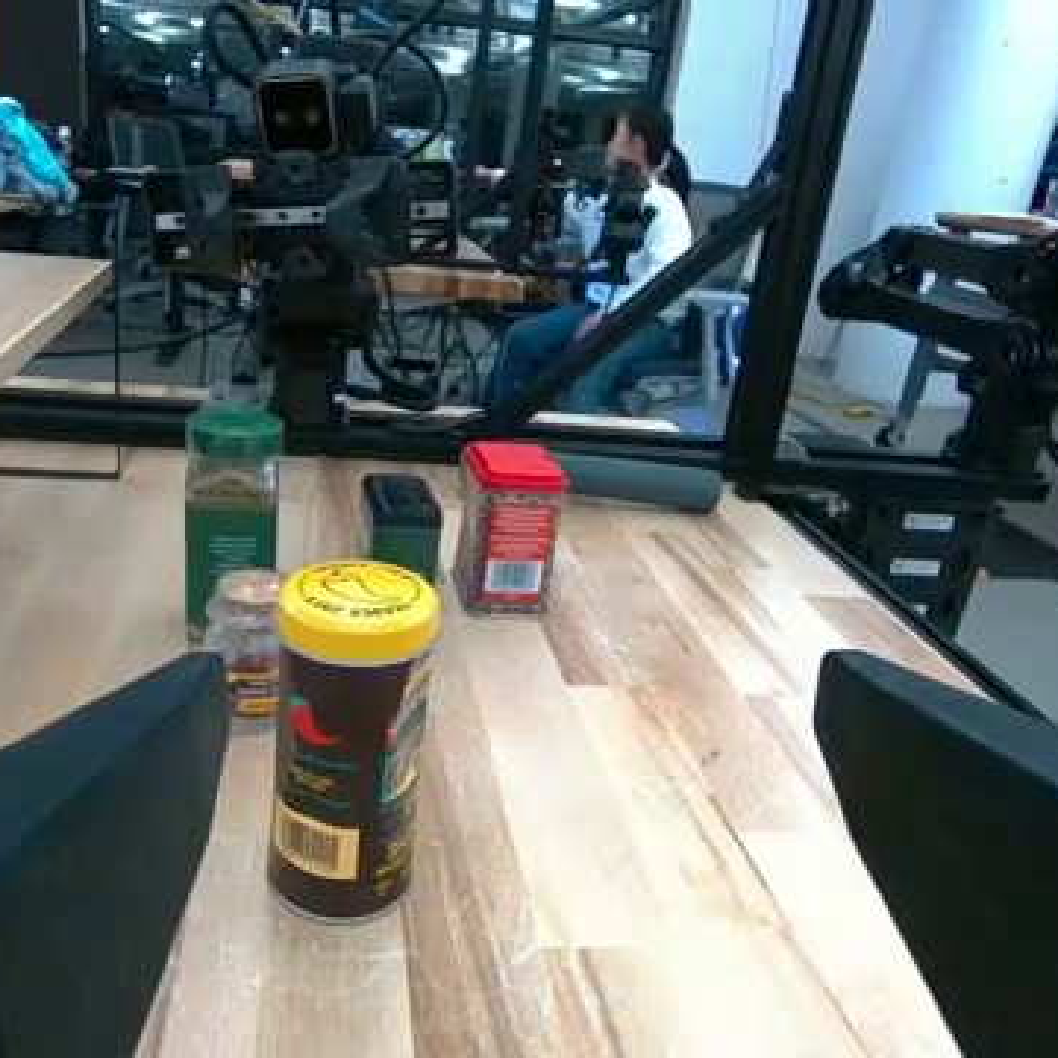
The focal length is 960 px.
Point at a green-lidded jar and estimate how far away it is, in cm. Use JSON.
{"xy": [230, 495], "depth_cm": 44.0}
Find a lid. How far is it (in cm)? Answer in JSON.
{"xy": [357, 603], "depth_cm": 28.2}
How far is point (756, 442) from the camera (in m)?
0.788
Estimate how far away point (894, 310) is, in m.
0.780
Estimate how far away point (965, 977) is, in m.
0.083
